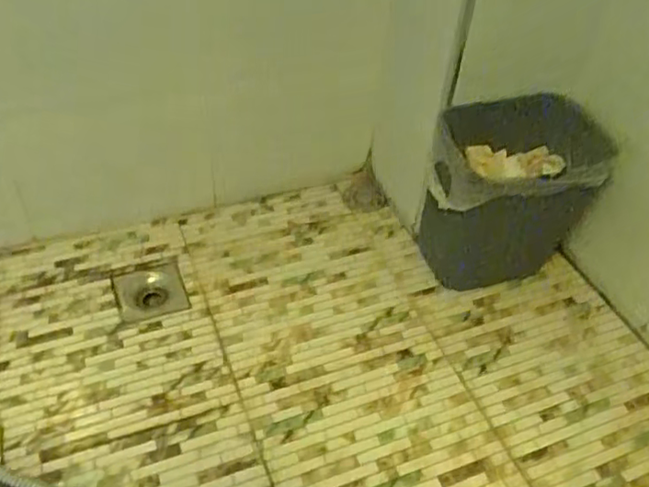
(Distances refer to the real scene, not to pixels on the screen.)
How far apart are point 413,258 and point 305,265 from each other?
180 mm

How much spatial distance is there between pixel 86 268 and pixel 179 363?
25.6cm

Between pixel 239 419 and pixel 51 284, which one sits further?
pixel 51 284

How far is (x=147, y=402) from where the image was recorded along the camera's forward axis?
2.812ft

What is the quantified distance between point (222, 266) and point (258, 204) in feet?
0.494

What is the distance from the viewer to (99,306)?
3.191 feet

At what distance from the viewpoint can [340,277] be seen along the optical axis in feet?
3.386

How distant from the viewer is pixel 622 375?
0.927 meters

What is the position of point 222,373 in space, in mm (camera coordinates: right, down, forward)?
(-144, 183, 898)

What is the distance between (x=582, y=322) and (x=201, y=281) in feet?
1.980

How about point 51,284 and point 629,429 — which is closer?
point 629,429

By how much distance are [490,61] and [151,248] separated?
61.8 cm

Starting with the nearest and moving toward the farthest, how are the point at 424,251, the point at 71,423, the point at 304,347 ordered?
1. the point at 71,423
2. the point at 304,347
3. the point at 424,251

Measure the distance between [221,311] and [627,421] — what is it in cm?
59.6

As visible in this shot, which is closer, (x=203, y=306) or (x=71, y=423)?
(x=71, y=423)

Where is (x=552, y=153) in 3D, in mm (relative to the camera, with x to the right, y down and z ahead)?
(360, -141, 1005)

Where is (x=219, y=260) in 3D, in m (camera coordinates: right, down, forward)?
(-0.174, 0.028, 1.054)

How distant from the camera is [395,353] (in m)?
0.936

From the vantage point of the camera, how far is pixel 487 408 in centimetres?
87.6

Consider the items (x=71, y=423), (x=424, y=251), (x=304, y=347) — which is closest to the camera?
(x=71, y=423)

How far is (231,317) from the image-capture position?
0.962 metres

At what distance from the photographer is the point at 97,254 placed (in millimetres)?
1062

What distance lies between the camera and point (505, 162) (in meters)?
0.994
